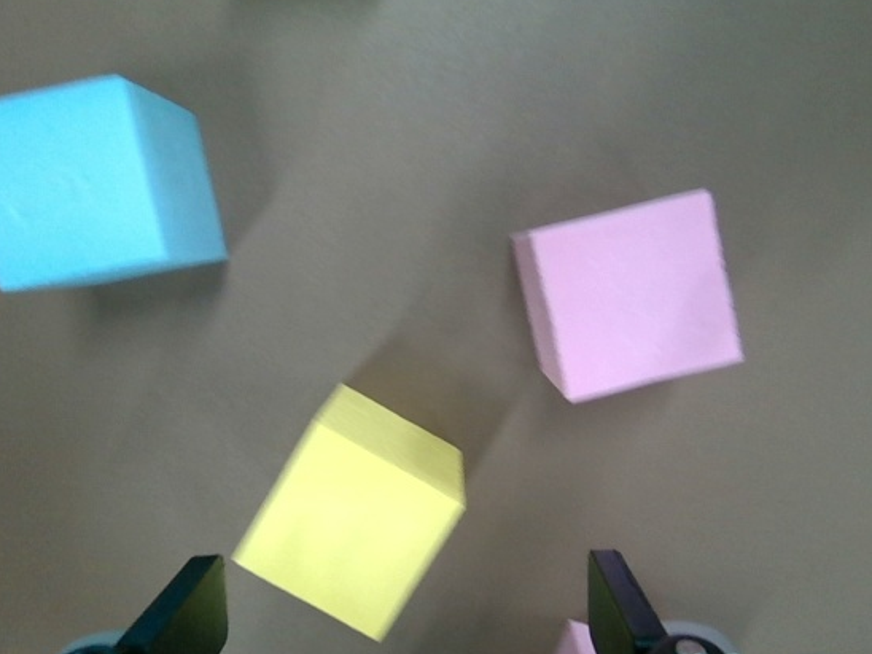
Is the yellow block at (365,503) small enough across to fit a 5 inches opening? Yes or no?
Answer:
yes
Kindly provide the distance between the pink block at (626,287) and the yellow block at (365,503). [inches] Number only.
Answer:
4.6
